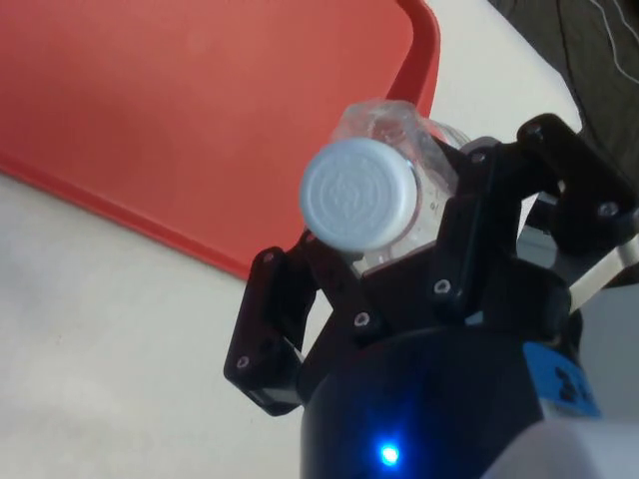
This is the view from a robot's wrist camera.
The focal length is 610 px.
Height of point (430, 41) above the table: 0.017 metres
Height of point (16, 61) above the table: 0.000 metres
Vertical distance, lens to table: 0.397 metres
